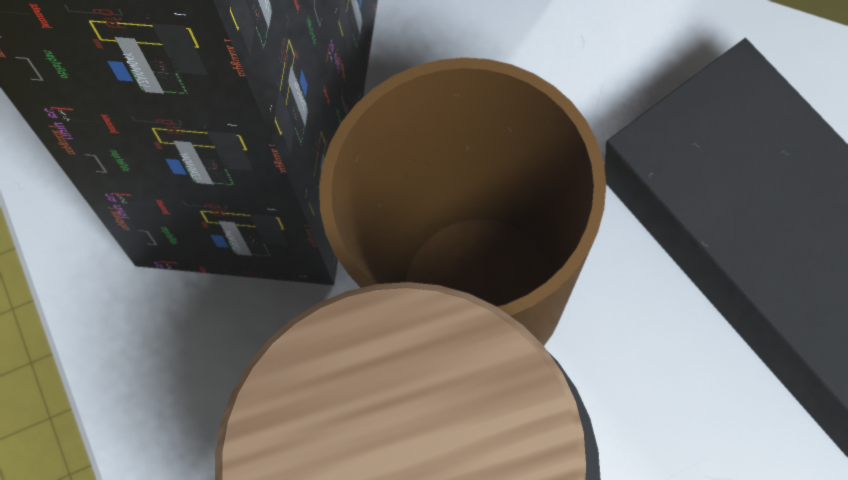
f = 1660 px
I want to know how far the cup at <467, 187> is from the camera.

approximately 0.471 m

If I'm looking through this camera, how far away is the spot at pixel <484, 175>?

approximately 0.464 m

Does the gap between the lens and the spot at pixel <152, 131> exceed 0.31 m?

yes

Depth to the spot at pixel <498, 129>, please.

approximately 0.440 m

How far does the camera sit from the spot at pixel <37, 92>?

approximately 0.379 m

Estimate the camera's range to the spot at pixel <314, 176>.

approximately 0.442 m

What depth would a depth sensor at the camera report for the spot at pixel <530, 193>?

approximately 0.462 m

Estimate the camera's range to the spot at pixel <307, 214>.

approximately 0.437 m

